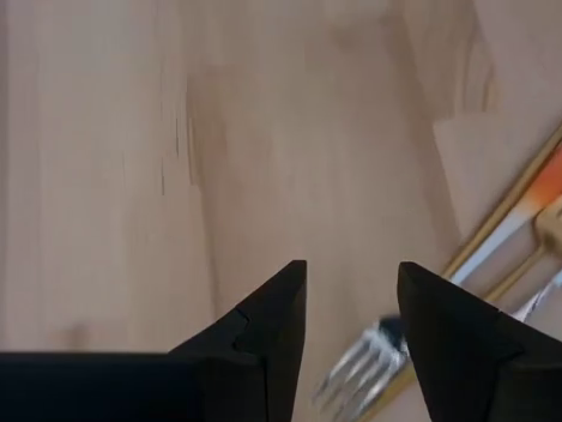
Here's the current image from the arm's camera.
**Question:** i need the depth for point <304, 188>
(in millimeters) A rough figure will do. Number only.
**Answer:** 221

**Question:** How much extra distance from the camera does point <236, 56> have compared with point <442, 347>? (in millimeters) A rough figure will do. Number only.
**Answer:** 172

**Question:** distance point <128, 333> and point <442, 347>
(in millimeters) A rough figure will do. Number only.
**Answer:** 185

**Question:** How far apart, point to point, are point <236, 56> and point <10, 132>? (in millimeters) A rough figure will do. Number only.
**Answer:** 144

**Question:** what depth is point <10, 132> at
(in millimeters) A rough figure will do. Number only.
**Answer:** 252

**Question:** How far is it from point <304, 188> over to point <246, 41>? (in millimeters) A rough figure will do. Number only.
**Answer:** 103

